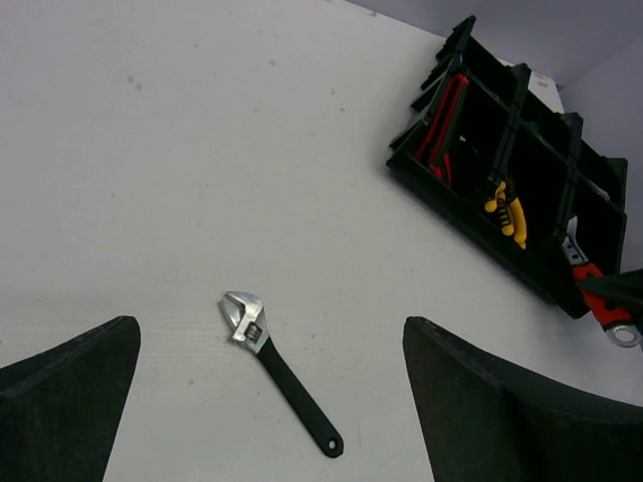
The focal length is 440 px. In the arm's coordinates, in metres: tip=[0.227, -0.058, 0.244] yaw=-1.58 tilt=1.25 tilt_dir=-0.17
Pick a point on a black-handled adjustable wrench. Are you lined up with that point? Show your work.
Black-handled adjustable wrench: pixel (278, 373)
Going straight down, the gripper lands at: (149, 388)
Gap right in the picture ≈ 0.118 m
Gap up in the picture ≈ 0.018 m
Picture right, in the arm's axes = (cos(yaw), sin(yaw)) = (cos(-1.58), sin(-1.58)) = (-0.009, -1.000)
Picture up, in the arm's axes = (-sin(yaw), cos(yaw)) = (1.000, -0.009)
Move = gap right * picture right + gap up * picture up = 0.118 * (-0.009, -1.000) + 0.018 * (1.000, -0.009) = (0.017, -0.118) m
New position = tip + move = (0.227, -0.058) + (0.017, -0.118) = (0.244, -0.176) m
Distance to move = sqrt(0.017^2 + (-0.118)^2) = 0.119 m
Lined up (within 0.02 m)? 0.119 >= 0.02, so no
